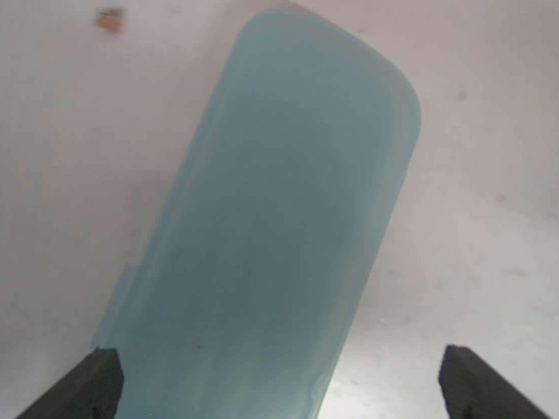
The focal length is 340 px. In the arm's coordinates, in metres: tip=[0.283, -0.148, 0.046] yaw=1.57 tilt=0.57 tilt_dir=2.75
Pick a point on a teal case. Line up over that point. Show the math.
Teal case: at (230, 312)
Spot straight below the gripper: (246, 317)
Offset right in the image ≈ -0.005 m
Offset up in the image ≈ 0.002 m
Image right, in the arm's axes = (cos(yaw), sin(yaw)) = (cos(1.57), sin(1.57)) = (0.001, 1.000)
Image up, in the arm's axes = (-sin(yaw), cos(yaw)) = (-1.000, 0.001)
Move = offset right × image right + offset up × image up = -0.005 × (0.001, 1.000) + 0.002 × (-1.000, 0.001) = (-0.002, -0.005) m
New position = tip + move = (0.283, -0.148) + (-0.002, -0.005) = (0.281, -0.153) m
Length of the move = √((-0.002)² + (-0.005)²) = 0.005 m
Lined up already (within 0.02 m)? 0.005 < 0.02, so yes
